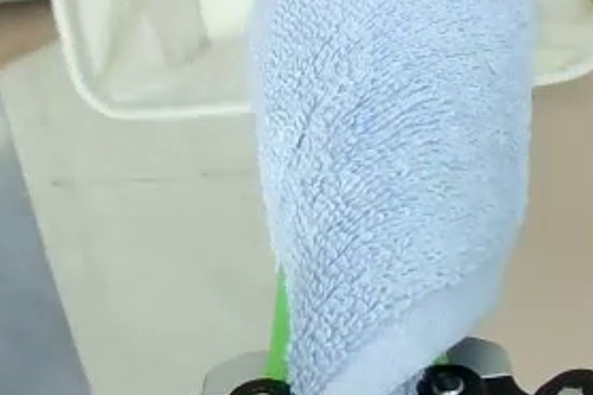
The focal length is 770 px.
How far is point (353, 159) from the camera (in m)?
0.119
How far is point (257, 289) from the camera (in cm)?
166.3
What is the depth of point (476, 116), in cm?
12.1
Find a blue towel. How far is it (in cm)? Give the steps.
Pixel: (395, 3)
Edges: (255, 93), (530, 108)
Size in the image = √((530 − 255)² + (108 − 93)²) = 275 px
Real size ≈ 4.8 cm
Depth = focal length × real size ÷ size in the image = 770 × 4.8 ÷ 275 = 13.4 cm
